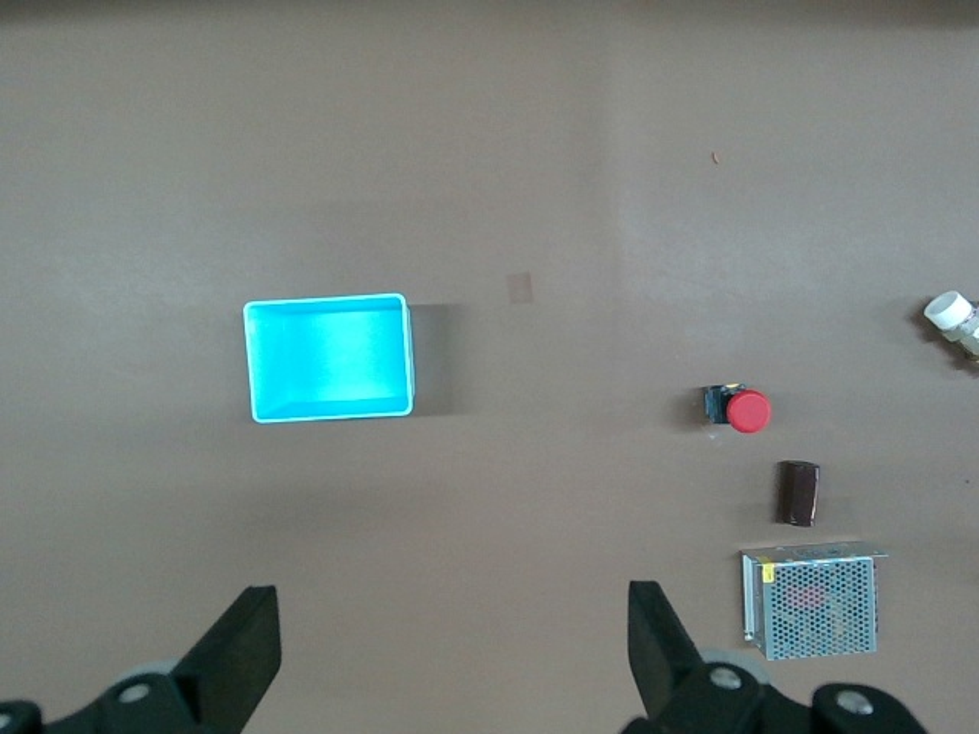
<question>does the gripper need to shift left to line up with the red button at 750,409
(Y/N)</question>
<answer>N</answer>
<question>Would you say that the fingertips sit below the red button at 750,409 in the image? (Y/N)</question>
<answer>Y</answer>
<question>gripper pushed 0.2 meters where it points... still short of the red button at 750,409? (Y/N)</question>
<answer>Y</answer>
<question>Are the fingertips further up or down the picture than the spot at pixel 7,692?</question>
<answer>up</answer>
